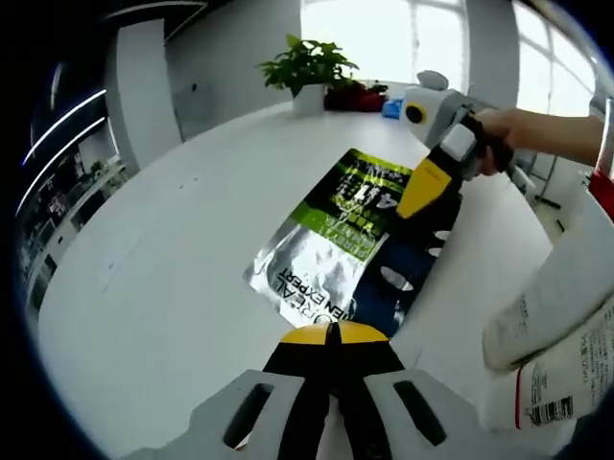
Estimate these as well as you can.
Which one is closer to the lens, the potted plant located at column 308, row 65 or the white table located at column 174, row 249, in this image?
A: the potted plant
B: the white table
B: the white table
What's the range from the camera to the flat pouch located at column 325, row 240?
A: 30.2 cm
B: 129.8 cm
C: 62.6 cm
D: 14.6 cm
D: 14.6 cm
When you look at this photo, can you tell me which of the two, the spot at column 468, row 336 or the spot at column 170, row 168, is positioned farther away from the camera that took it?
A: the spot at column 170, row 168
B: the spot at column 468, row 336
A: the spot at column 170, row 168
camera to the spot at column 177, row 137 distance pls
A: 182.5 cm
B: 294.3 cm
A: 182.5 cm
Check: the spot at column 376, row 289 nearer than 20 cm to camera?
A: Yes
B: No
A: Yes
Say which is more distant from the camera: the spot at column 233, row 214 or the spot at column 267, row 308.
A: the spot at column 267, row 308
B: the spot at column 233, row 214
B: the spot at column 233, row 214
Guess how far the spot at column 263, row 364 is from the lens.
A: 31.9 cm
B: 55.5 cm
C: 10.5 cm
D: 18.3 cm
C: 10.5 cm
Using depth, how far is the flat pouch located at column 325, row 240 from the potted plant located at column 308, row 65?
A: 169.6 cm
B: 73.9 cm
C: 111.9 cm
B: 73.9 cm
